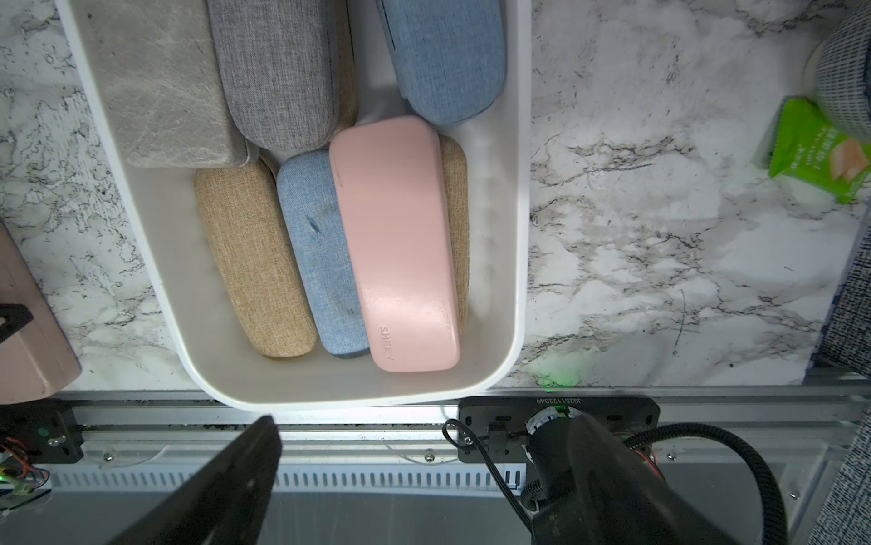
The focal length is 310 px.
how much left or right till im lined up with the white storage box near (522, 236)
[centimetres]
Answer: right: 6.1 cm
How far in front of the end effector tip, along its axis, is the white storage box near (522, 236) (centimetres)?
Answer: 12.2 cm
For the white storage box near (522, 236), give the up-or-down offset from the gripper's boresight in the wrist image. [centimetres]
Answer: up: 1.6 cm
